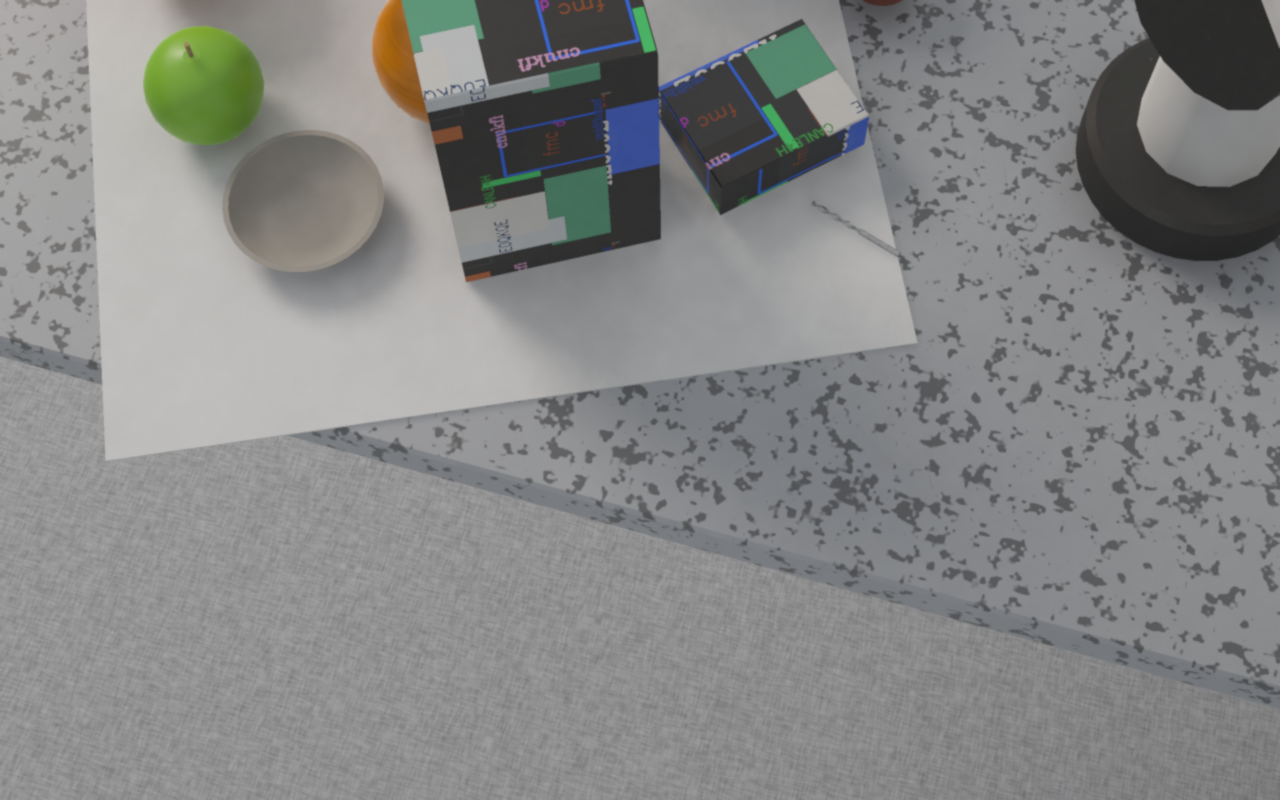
Input: distance camera the bowl seen at (x=303, y=201)
Use centimeters.
Output: 97.2
Input: Is pixel (x=386, y=30) less than 50 centimeters out from the lens? Reply YES or NO.
Output: NO
Input: Less than 41 centimeters from the camera: is that where the box seen at (x=762, y=116) is? Reply YES or NO.
Output: NO
Input: what depth is pixel (x=876, y=405) at
Use centimeters.
Output: 92.8
